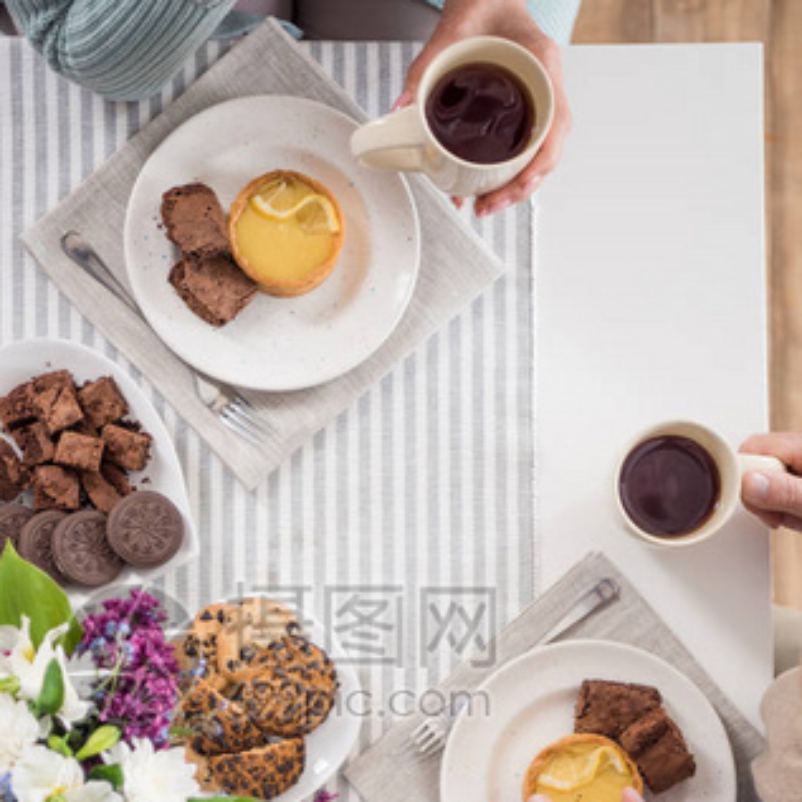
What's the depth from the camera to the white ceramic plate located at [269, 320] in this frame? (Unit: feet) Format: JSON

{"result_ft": 4.0}

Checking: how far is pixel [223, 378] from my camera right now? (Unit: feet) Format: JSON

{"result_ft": 3.9}

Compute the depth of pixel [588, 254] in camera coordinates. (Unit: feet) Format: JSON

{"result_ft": 4.1}

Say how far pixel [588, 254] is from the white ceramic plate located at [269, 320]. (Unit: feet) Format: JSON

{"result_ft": 0.7}

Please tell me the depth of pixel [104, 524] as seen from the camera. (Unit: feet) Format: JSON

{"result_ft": 3.9}

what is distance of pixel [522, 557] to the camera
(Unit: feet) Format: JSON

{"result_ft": 4.0}

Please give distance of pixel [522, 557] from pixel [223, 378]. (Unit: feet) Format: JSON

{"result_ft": 0.8}

